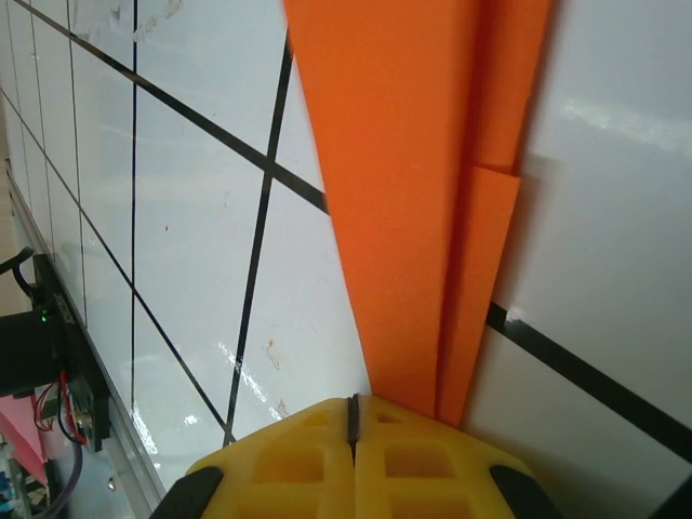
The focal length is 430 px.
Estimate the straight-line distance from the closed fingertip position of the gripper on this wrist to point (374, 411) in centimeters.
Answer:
1.3

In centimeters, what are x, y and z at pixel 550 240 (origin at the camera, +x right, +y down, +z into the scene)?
(2.9, -0.3, 6.1)

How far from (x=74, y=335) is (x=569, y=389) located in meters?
0.365

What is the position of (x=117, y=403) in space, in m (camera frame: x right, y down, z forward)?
(-0.153, 0.094, 0.284)

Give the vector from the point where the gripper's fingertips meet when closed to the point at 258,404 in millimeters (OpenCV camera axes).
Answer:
(-29, 10, 40)

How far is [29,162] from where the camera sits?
1.297 ft

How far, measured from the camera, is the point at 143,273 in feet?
0.647

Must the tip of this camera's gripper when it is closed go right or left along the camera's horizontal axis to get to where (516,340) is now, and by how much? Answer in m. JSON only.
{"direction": "right", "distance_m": 0.025}

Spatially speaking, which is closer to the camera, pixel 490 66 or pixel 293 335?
pixel 490 66

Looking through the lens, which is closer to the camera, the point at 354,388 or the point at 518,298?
the point at 518,298

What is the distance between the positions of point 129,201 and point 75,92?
0.094 m

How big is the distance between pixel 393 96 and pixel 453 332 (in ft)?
0.134

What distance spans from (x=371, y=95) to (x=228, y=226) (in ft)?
0.234

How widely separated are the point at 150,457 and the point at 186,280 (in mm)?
142

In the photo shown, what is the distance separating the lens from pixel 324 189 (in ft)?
0.283

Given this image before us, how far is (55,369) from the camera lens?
33.8cm

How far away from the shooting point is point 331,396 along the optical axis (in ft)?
0.344

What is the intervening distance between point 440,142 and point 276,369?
0.269 ft

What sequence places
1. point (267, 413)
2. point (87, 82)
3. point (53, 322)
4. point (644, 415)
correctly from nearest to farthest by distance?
point (644, 415), point (267, 413), point (87, 82), point (53, 322)

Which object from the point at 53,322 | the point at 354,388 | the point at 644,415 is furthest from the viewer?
the point at 53,322

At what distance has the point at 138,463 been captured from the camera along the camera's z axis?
0.263m

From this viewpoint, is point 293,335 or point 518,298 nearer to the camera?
point 518,298

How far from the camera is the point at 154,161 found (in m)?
0.166

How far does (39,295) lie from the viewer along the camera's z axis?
0.389 metres

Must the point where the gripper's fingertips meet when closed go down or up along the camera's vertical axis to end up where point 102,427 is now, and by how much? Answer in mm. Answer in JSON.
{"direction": "down", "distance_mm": 85}

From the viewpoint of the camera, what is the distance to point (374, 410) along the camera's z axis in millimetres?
82

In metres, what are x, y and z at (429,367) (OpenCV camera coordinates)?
(0.015, 0.019, 0.077)
